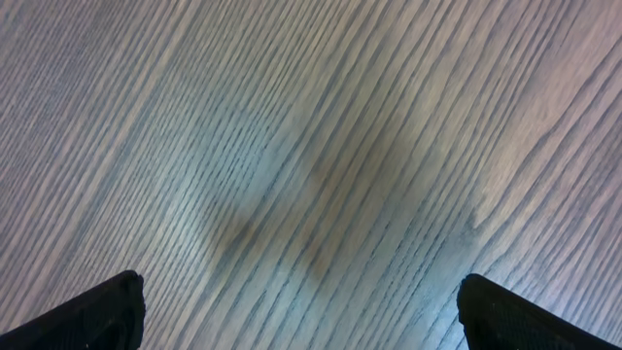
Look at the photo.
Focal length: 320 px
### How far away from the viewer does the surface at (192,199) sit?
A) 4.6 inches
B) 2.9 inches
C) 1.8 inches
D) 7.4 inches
D

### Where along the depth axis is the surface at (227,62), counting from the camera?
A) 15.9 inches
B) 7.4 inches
B

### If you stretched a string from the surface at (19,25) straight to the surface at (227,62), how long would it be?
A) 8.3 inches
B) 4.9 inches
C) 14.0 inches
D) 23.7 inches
B

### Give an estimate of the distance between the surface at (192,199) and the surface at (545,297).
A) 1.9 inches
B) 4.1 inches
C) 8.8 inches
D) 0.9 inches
C

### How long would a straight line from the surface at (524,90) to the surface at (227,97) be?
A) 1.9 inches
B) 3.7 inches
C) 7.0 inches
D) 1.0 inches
C

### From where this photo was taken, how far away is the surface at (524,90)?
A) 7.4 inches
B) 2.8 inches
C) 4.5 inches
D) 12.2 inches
A

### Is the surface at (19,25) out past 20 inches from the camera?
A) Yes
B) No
B

